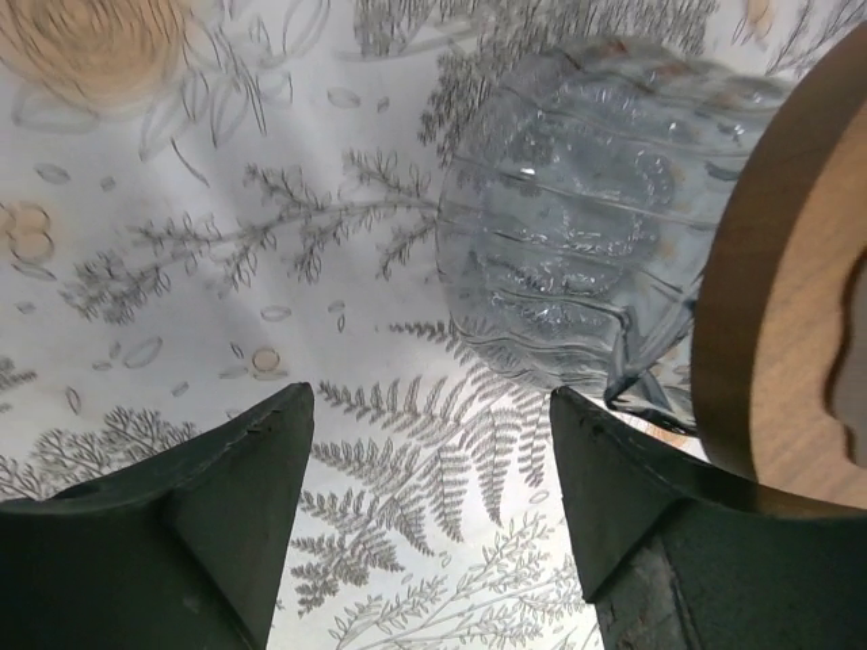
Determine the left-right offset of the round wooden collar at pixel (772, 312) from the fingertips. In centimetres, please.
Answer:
right by 4.9 cm
